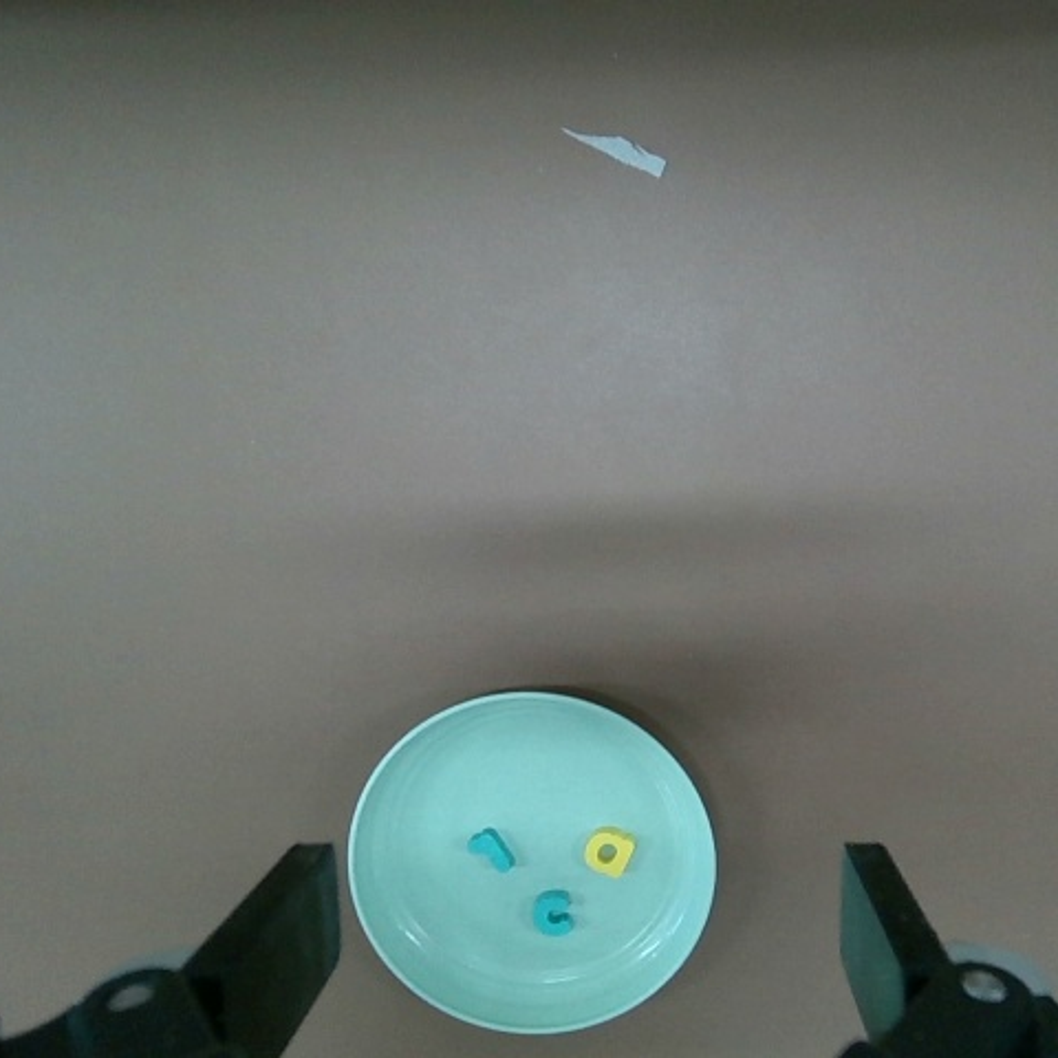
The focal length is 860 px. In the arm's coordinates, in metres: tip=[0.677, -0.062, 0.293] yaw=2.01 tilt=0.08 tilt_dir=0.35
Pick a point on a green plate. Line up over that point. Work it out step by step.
Green plate: at (488, 770)
Where the gripper would land: (630, 561)
Offset right in the image ~ -0.081 m
Offset up in the image ~ -0.113 m
Image right, in the arm's axes = (cos(yaw), sin(yaw)) = (cos(2.01), sin(2.01)) = (-0.425, 0.905)
Image up, in the arm's axes = (-sin(yaw), cos(yaw)) = (-0.905, -0.425)
Move = offset right * image right + offset up * image up = -0.081 * (-0.425, 0.905) + (-0.113) * (-0.905, -0.425) = (0.137, -0.025) m
New position = tip + move = (0.677, -0.062) + (0.137, -0.025) = (0.814, -0.087) m
Length of the move = sqrt(0.137**2 + (-0.025)**2) = 0.139 m
Already lined up (within 0.02 m)? 0.139 >= 0.02, so no
